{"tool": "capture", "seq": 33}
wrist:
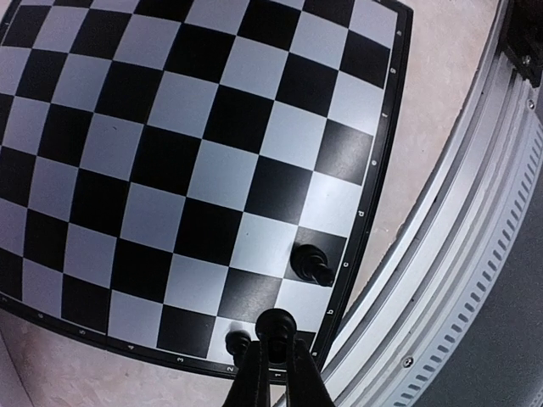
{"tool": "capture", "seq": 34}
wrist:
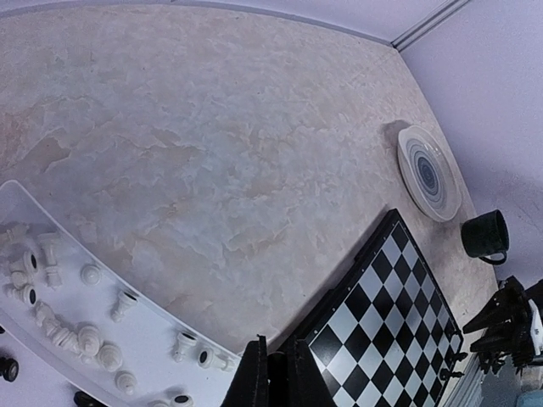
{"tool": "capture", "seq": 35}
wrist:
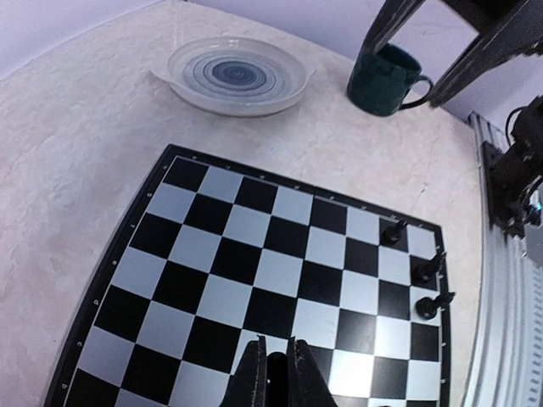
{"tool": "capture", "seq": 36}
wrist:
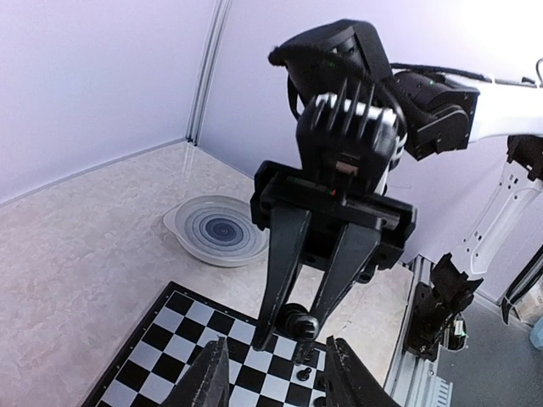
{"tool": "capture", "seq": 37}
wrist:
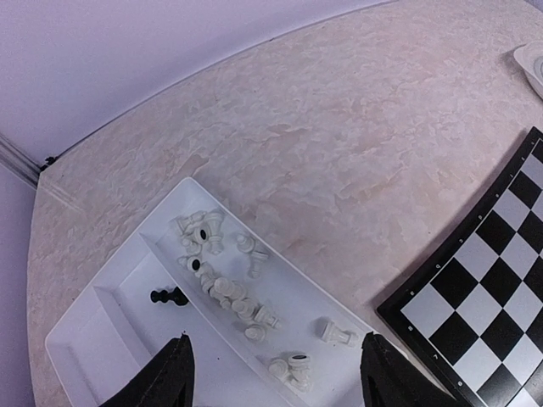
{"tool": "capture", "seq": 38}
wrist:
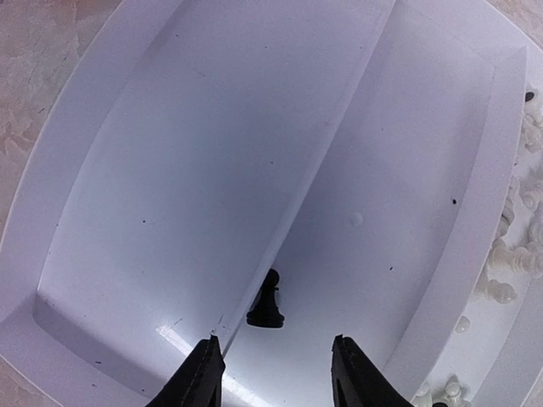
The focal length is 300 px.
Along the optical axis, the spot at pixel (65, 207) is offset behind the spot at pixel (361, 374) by six centimetres.
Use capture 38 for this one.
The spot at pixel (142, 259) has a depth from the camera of thirteen centimetres.
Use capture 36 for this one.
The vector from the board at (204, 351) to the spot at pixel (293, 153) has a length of seventy-one centimetres.
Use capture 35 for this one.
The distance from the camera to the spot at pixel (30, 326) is sixteen centimetres.
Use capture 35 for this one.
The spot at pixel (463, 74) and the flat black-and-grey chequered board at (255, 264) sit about eighteen centimetres from each other.
